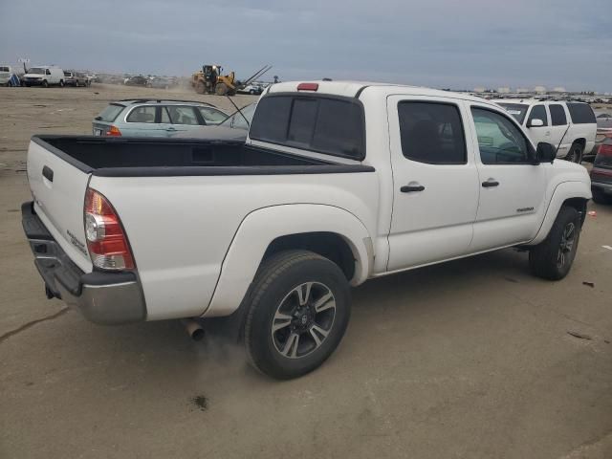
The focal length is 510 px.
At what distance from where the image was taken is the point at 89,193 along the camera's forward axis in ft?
8.32

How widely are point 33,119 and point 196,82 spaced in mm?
24792

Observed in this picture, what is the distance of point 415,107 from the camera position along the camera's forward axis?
3869mm

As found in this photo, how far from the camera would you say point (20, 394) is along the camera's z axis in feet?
10.1

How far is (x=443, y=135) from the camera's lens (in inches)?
159

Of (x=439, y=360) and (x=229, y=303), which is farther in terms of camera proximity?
(x=439, y=360)

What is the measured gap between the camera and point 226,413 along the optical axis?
9.93 feet

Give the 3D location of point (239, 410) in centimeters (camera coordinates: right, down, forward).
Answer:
(-39, 108, 305)

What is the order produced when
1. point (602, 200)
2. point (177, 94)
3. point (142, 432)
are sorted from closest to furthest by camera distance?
point (142, 432), point (602, 200), point (177, 94)

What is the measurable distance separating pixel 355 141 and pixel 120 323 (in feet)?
6.56

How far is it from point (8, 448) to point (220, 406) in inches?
43.8

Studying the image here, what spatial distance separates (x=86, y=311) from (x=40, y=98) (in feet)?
105

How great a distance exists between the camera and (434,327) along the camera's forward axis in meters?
4.24

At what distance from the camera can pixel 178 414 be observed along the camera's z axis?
3.00m

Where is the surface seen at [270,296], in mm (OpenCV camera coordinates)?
(-213, 400, 3053)

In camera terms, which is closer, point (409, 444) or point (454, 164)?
point (409, 444)

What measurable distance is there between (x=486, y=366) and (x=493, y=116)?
2.20 meters

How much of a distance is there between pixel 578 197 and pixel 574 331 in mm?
1656

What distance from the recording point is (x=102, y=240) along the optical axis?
8.27ft

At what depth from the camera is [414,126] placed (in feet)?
12.5

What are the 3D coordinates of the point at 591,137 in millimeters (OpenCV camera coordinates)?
(7756, -2507, 13977)

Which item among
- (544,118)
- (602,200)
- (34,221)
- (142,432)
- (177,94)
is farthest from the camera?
(177,94)
